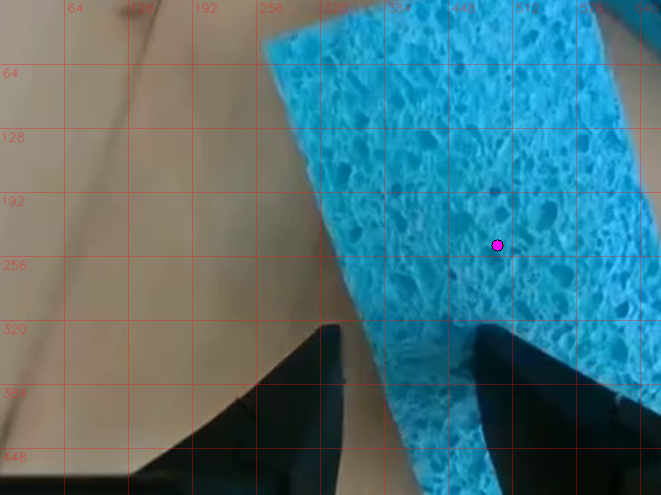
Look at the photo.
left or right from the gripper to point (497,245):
Right.
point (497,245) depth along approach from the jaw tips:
7 millimetres.
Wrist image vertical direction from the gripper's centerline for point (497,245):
Up.
